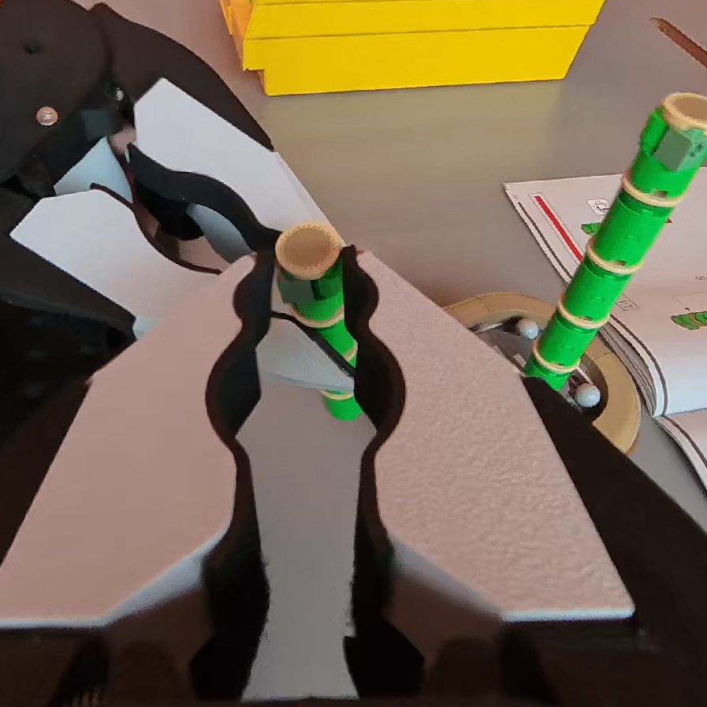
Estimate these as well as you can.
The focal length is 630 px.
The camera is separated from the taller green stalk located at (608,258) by 0.20 m.
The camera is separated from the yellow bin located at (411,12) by 0.46 m.
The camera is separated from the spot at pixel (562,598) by 0.07 m.
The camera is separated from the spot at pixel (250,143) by 0.18 m.
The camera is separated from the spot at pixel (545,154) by 0.48 m.
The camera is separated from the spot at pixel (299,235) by 0.15 m.
